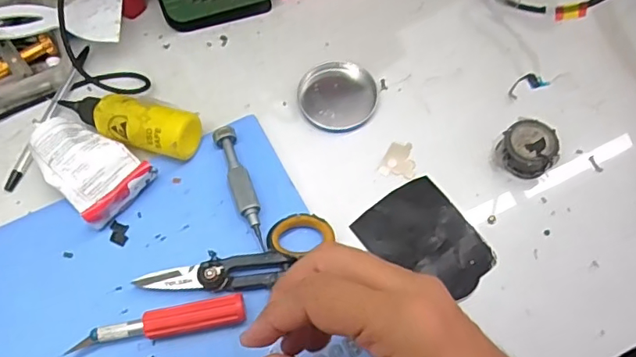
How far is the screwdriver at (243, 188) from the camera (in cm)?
39.1
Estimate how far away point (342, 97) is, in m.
0.428
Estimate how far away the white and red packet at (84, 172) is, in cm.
39.6
